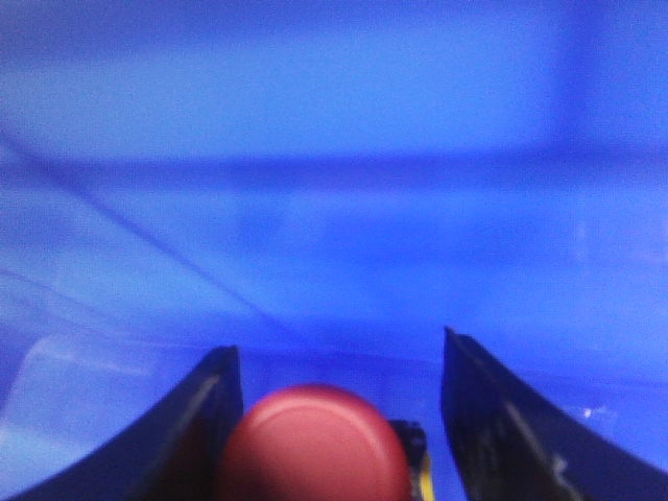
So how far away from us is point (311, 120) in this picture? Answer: around 65 millimeters
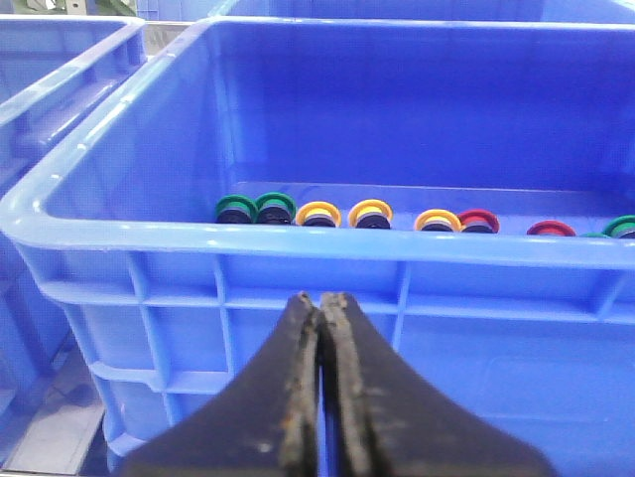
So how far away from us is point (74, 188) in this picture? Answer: around 206 millimeters
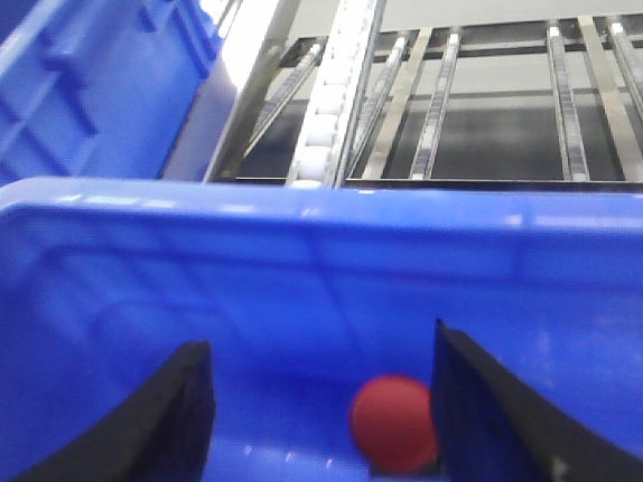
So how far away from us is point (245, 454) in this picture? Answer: around 308 millimeters
